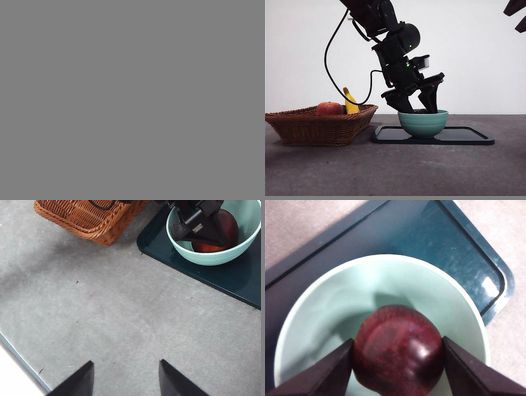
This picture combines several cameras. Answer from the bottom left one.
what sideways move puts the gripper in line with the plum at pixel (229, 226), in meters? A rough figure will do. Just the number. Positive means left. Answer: -0.13
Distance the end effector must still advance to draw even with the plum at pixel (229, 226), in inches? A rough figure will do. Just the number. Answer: 8
